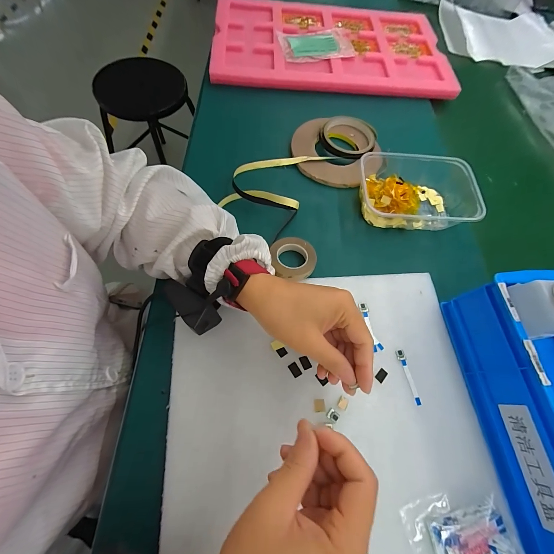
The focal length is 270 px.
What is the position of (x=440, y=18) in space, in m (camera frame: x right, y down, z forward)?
(0.440, -0.693, 0.714)

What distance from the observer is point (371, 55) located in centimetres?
55.0

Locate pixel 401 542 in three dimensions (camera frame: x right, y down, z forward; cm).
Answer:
(11.3, 24.1, 24.1)

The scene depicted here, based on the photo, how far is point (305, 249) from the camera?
357 mm

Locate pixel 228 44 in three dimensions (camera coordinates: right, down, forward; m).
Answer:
(-0.098, -0.471, 0.538)

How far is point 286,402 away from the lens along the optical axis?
28.0cm

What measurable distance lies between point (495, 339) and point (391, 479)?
180mm

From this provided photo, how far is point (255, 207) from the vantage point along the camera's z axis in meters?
0.400

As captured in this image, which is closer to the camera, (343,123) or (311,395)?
(311,395)

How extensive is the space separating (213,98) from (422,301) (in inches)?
20.09

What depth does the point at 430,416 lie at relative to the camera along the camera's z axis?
288 mm

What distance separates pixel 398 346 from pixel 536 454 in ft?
0.466

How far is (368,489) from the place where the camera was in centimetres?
16.7

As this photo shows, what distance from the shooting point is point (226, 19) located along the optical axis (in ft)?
1.907

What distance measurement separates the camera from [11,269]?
0.205 metres

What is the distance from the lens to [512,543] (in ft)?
0.804

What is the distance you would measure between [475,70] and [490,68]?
0.127 feet

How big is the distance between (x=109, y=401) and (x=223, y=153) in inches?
19.33

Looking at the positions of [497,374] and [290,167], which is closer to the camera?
[497,374]

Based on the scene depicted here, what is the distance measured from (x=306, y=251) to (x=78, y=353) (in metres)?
0.269

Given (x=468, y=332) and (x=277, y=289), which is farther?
(x=468, y=332)

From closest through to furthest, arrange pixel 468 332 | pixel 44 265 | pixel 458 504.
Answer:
pixel 44 265, pixel 458 504, pixel 468 332

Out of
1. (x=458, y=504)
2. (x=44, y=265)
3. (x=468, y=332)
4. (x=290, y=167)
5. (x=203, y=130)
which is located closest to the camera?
(x=44, y=265)
